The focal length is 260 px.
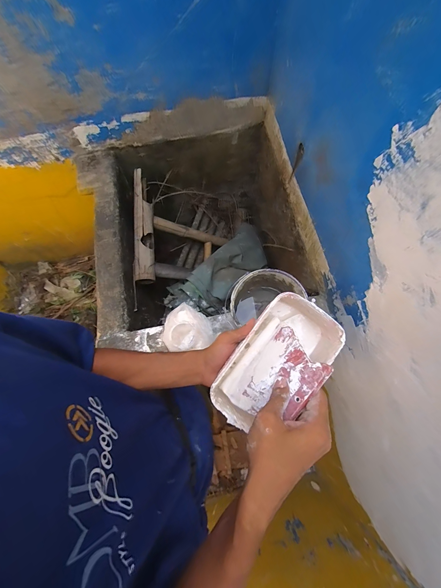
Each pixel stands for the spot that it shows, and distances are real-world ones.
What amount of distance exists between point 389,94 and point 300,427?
52.2 cm

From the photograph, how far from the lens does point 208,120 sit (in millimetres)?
1016

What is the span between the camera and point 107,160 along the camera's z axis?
1019 mm

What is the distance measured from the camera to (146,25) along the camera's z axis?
28.63 inches

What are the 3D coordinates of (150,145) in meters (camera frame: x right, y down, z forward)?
(-0.294, -0.622, 1.068)

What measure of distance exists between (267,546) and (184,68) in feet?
5.16

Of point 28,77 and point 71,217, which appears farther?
point 71,217

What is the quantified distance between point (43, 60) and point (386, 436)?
4.568ft

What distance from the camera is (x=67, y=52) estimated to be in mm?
739

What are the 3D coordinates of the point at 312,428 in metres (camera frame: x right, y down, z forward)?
(0.090, 0.132, 0.252)

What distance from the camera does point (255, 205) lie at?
4.930ft

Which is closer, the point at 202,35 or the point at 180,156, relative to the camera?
the point at 202,35

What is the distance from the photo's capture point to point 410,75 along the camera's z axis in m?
0.37

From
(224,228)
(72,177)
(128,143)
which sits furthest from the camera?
(224,228)

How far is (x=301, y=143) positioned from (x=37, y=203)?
1242 mm

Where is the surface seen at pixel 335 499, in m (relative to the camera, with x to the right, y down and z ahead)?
(0.451, 0.807, 1.002)

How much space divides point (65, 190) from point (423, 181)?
1.36 meters

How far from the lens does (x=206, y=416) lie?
59.5cm

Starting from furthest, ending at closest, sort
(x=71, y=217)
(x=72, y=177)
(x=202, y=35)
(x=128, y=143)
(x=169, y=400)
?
(x=71, y=217) → (x=72, y=177) → (x=128, y=143) → (x=202, y=35) → (x=169, y=400)

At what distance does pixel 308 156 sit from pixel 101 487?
33.88 inches

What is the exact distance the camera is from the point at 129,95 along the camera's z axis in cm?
87.6

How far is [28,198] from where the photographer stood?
1211 mm

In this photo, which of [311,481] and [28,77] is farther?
[311,481]
